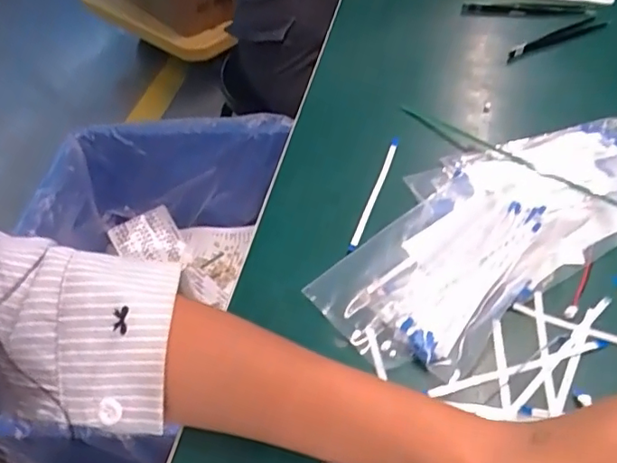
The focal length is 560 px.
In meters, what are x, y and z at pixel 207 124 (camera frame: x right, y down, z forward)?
(-0.125, -0.132, 0.695)

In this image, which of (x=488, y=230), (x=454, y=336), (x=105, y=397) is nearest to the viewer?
(x=105, y=397)

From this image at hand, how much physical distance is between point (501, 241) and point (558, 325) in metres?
0.06

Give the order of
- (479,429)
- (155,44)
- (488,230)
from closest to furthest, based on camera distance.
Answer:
(479,429), (488,230), (155,44)

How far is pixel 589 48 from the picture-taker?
53.3cm

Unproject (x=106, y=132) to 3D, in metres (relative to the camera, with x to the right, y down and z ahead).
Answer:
(-0.251, -0.123, 0.703)

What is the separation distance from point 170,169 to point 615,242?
1.743 feet

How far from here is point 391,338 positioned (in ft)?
1.06

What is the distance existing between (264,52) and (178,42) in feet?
2.43

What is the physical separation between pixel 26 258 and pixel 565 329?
11.64 inches

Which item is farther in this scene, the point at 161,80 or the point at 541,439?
the point at 161,80

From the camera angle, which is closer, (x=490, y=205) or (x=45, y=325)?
(x=45, y=325)

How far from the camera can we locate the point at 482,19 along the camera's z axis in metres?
0.56

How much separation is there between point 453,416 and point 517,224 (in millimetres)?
176

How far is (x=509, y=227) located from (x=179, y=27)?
4.221 ft

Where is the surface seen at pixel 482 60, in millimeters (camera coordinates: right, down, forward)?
(152, -149, 482)

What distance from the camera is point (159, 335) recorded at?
0.857 ft

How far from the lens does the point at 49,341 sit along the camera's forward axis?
0.27m

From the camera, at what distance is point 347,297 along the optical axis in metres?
0.34

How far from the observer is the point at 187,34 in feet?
4.69

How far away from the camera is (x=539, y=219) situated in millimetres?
353

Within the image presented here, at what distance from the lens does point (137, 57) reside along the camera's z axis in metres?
1.80

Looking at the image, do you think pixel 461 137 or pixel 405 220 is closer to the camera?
pixel 405 220
